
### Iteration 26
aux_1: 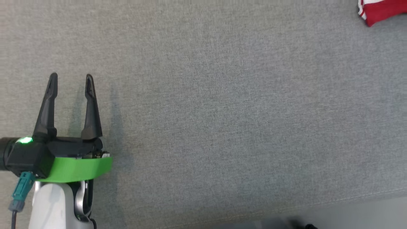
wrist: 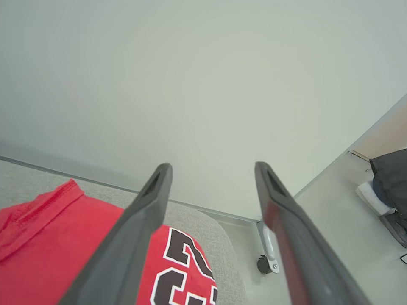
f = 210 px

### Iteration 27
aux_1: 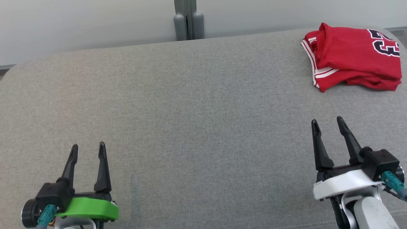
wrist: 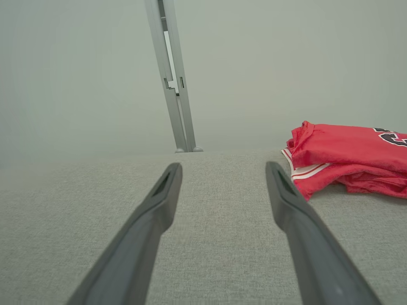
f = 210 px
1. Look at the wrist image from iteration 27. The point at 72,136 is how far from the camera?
85.9 cm
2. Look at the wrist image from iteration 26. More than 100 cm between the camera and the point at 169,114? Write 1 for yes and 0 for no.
0
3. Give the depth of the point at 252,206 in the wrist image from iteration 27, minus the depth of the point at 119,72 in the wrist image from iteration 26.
-15.8 cm
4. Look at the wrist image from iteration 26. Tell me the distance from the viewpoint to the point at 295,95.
53.7 cm
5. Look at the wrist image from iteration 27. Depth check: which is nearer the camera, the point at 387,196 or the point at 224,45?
The point at 387,196
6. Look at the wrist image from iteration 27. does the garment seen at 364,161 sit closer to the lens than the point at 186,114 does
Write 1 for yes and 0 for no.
1
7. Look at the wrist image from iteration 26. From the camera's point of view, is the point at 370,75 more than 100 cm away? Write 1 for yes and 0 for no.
0
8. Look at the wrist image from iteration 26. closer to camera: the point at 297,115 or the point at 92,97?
The point at 92,97
